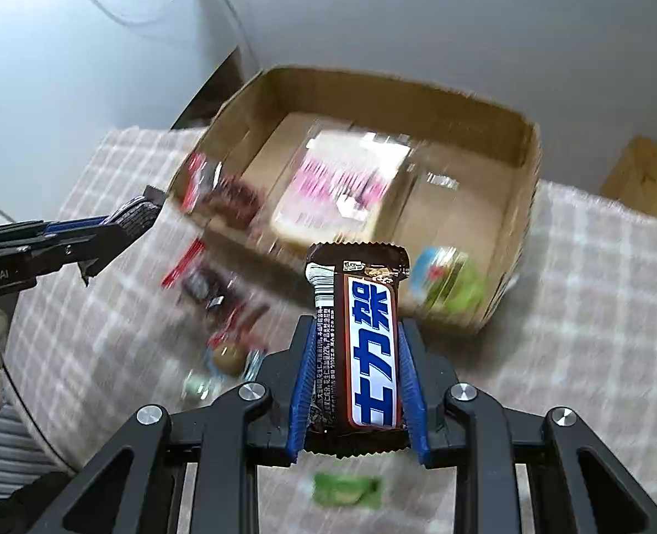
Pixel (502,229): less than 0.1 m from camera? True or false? false
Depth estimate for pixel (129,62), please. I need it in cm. Pixel (129,62) sits about 45.8 cm away.
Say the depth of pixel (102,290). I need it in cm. 31.6 cm from the camera.
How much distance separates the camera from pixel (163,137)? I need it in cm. The depth is 38.9 cm.
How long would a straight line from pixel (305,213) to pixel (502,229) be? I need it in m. 0.147 m
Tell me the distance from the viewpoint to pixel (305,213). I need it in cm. I'd estimate 24.1 cm.
